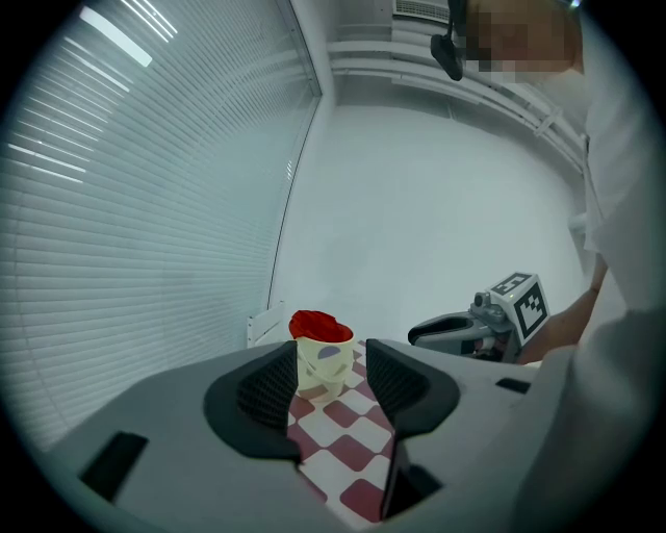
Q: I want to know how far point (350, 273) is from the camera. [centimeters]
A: It's 96.9 cm away.
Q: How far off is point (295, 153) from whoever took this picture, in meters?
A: 0.786 m.
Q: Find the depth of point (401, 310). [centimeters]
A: 87.1 cm from the camera.
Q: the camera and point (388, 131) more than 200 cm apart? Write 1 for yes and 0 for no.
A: 0
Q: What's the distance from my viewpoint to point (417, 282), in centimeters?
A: Its depth is about 85.6 cm.
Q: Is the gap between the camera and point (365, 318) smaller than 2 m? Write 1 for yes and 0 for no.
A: 1
